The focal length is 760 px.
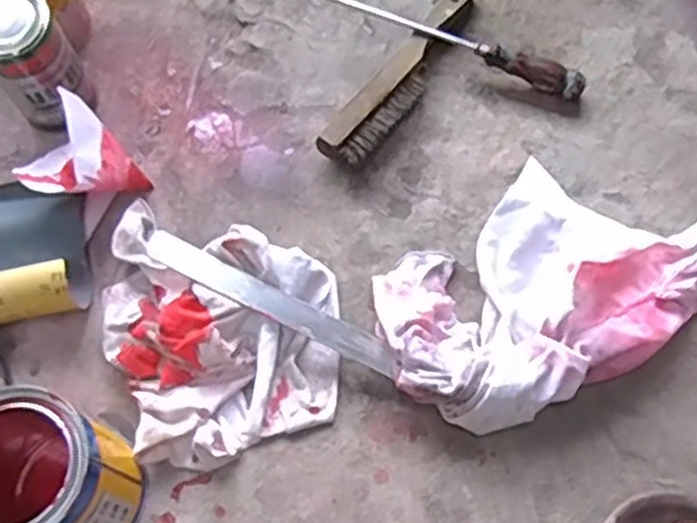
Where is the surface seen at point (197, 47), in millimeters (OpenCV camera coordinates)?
(-153, -216, 773)

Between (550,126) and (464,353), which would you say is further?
(550,126)

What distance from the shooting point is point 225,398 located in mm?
610

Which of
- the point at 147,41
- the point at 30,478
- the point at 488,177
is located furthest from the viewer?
the point at 147,41

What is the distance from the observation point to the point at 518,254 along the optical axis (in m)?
0.650

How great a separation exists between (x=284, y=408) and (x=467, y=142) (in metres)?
0.305

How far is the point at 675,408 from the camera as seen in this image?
62.9cm

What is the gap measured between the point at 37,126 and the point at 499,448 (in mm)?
523

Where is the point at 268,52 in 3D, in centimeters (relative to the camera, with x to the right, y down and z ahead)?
(-7.9, -20.9, 76.1)

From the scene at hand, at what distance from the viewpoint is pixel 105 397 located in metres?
0.639

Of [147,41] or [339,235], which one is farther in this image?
[147,41]

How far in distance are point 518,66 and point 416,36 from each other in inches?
3.97

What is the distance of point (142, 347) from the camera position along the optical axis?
0.604m

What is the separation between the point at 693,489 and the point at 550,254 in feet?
0.722

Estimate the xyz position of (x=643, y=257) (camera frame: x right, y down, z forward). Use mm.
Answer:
(254, -4, 648)

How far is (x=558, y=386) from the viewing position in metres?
0.586

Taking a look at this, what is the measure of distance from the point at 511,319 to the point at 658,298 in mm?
125

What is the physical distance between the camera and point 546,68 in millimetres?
721

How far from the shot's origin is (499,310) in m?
0.626

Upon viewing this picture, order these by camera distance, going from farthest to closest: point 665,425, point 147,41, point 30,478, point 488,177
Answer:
point 147,41 → point 488,177 → point 665,425 → point 30,478

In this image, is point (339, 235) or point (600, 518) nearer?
point (600, 518)

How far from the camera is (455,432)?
0.610m

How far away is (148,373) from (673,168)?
1.679 ft
